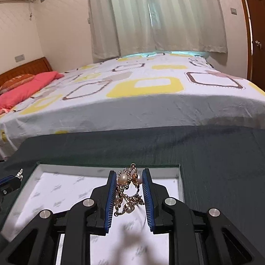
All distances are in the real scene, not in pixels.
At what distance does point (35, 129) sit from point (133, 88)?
0.46m

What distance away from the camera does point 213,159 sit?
27.7cm

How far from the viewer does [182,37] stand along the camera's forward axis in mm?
1304

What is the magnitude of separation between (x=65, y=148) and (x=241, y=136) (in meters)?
0.51

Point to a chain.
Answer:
(129, 188)

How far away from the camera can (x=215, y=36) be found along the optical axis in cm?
120.7

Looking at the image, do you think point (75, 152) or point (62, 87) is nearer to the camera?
point (75, 152)

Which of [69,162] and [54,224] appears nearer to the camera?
[54,224]

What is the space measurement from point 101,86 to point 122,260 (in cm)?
63.0

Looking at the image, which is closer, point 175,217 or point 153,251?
point 175,217

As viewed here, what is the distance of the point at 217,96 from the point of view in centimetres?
35.2

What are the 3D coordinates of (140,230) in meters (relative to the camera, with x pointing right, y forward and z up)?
(0.012, 0.178, -0.144)

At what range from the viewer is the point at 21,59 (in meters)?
1.36

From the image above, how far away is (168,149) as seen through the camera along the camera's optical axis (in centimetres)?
33.6

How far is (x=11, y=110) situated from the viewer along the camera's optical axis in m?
0.79

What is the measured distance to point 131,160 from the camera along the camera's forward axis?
328mm

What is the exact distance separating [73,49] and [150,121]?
6.247ft

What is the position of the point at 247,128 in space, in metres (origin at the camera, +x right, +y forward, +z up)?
(0.352, 0.343, 0.016)
